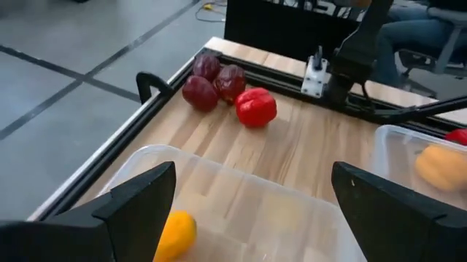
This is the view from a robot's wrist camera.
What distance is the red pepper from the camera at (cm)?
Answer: 48.1 centimeters.
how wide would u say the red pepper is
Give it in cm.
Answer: 8.5 centimeters.
